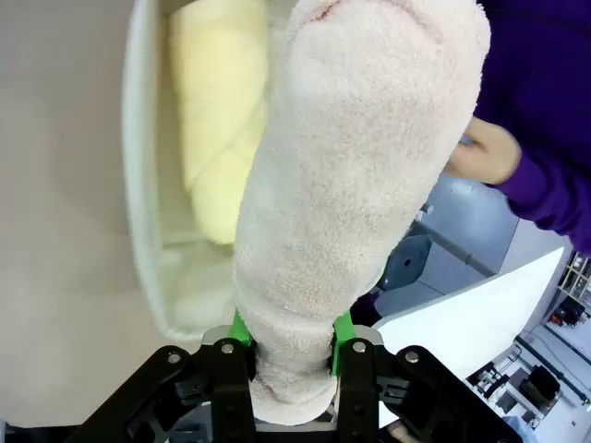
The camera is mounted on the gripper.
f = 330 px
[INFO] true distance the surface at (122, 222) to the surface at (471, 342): 1092 mm
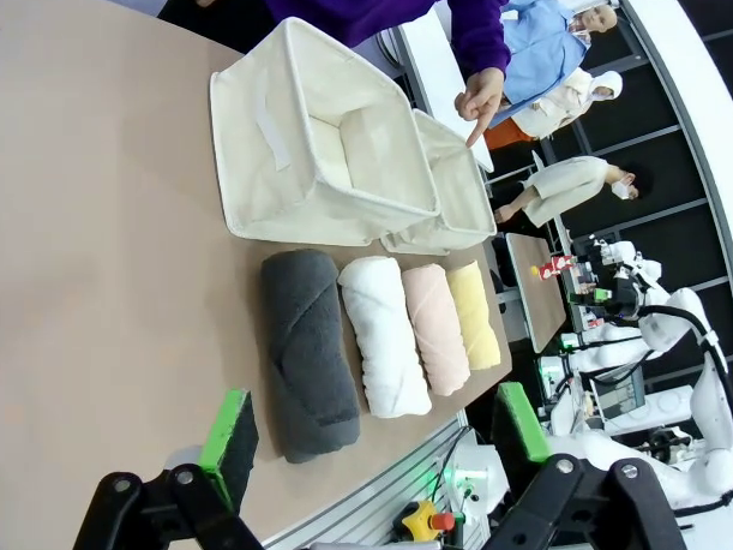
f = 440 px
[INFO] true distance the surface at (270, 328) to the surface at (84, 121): 280 mm
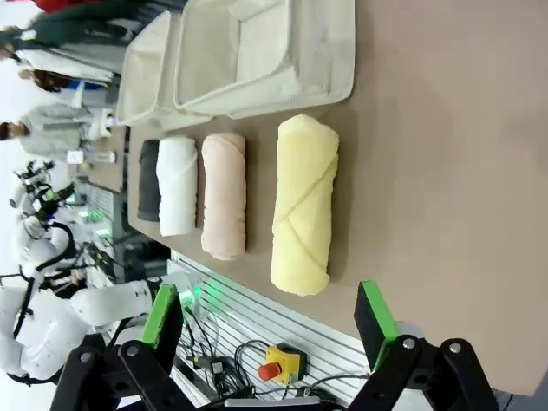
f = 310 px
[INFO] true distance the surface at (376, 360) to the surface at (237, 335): 825 mm
